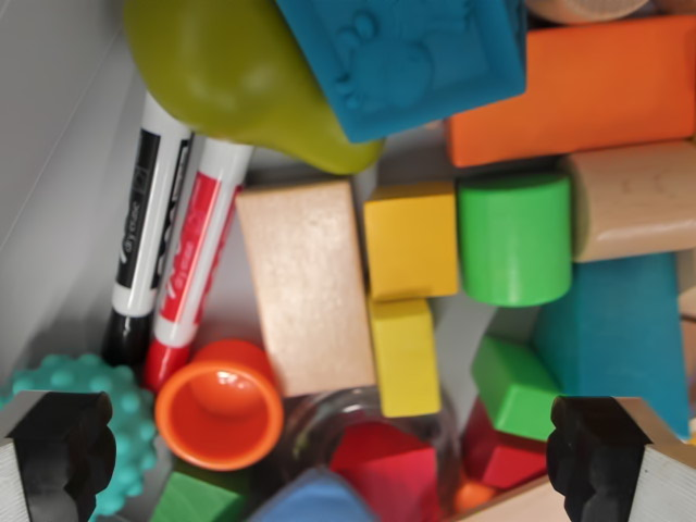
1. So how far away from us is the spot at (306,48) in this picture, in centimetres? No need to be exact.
15 cm.
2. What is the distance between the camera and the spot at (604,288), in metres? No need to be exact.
0.22 m.
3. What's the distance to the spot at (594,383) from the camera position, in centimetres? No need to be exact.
21 cm.
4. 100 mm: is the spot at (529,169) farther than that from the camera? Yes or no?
Yes.
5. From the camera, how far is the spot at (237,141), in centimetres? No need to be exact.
19 cm.
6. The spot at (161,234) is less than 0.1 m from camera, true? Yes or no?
No.
